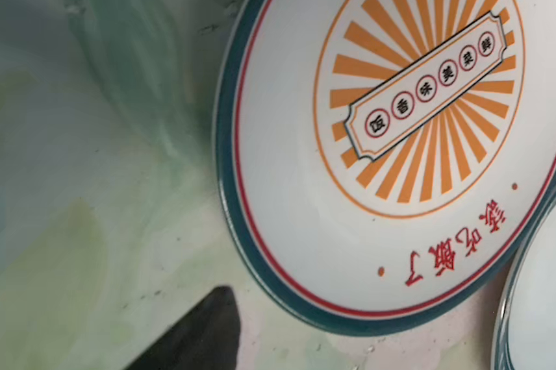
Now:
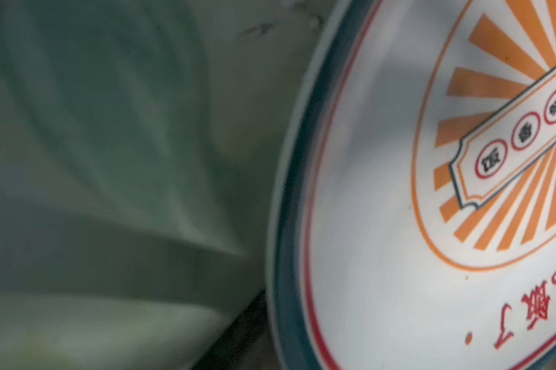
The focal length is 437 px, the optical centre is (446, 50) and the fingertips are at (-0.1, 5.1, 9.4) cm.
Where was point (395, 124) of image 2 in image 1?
[295, 89]
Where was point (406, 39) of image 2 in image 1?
[294, 34]
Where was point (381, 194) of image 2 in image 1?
[292, 134]
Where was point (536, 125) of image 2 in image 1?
[411, 101]
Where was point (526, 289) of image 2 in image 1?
[432, 243]
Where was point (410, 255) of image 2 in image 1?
[322, 189]
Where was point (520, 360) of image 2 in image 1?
[430, 298]
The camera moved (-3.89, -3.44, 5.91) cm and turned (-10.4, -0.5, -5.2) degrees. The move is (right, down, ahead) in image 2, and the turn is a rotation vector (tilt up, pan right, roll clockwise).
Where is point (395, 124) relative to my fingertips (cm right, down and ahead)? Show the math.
In image 1: (295, 89)
Lens distortion: small
Without the rotation = (295, 89) rotated by (10.4, 0.5, 5.2) degrees = (299, -4)
Disparity in y = -4 - 124 = -128 px
Pixels from centre = -4 - 50 = -54 px
Depth = (focal length · move down - pixels from centre · move ahead) / disparity = (437 · (-3.44) - (-54) · 5.91) / (-128) = (-1503.28 - (-319.14)) / (-128) = -1184.14 / (-128) = 9.3 cm
Right of the camera = (x - centre x) · depth / focal length = (395 - 446) · 9.3 / 437 = -1.1 cm
Down from the camera = (y - centre y) · depth / focal length = (124 - 50) · 9.3 / 437 = 1.6 cm
Offset = (right, down, depth) - fingertips = (-1.1, 1.6, 9.3) - (-0.1, 5.1, 9.4) = (-1.0, -3.5, -0.1) cm
Between the fingers? no
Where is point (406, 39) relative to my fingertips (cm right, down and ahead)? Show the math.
In image 1: (294, 34)
Lens distortion: small
Without the rotation = (294, 34) rotated by (10.4, 0.5, 5.2) degrees = (300, -61)
Disparity in x = 300 - 406 = -106 px
Pixels from centre = 300 - 446 = -146 px
Depth = (focal length · move right - pixels from centre · move ahead) / disparity = (437 · (-3.89) - (-146) · 5.91) / (-106) = (-1699.93 - (-862.86)) / (-106) = -837.07 / (-106) = 7.9 cm
Right of the camera = (x - centre x) · depth / focal length = (406 - 446) · 7.9 / 437 = -0.7 cm
Down from the camera = (y - centre y) · depth / focal length = (39 - 50) · 7.9 / 437 = -0.2 cm
Offset = (right, down, depth) - fingertips = (-0.7, -0.2, 7.9) - (-0.1, 5.1, 9.4) = (-0.6, -5.3, -1.5) cm
Between the fingers? no
